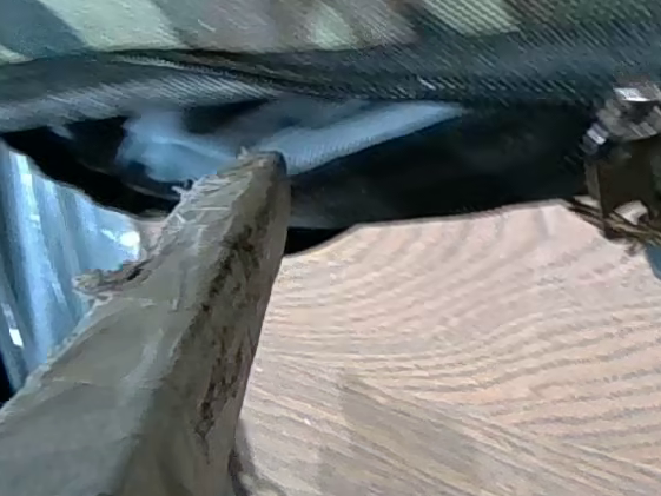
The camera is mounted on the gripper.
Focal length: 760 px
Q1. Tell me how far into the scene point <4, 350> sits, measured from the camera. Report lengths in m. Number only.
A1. 0.591

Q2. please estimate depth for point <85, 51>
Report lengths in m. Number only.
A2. 0.178

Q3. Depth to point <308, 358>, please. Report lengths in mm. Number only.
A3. 462

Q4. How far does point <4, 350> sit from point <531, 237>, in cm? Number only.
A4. 41.9

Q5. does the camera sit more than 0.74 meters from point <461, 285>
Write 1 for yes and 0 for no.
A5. 0

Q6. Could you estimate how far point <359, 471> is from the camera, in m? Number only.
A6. 0.465

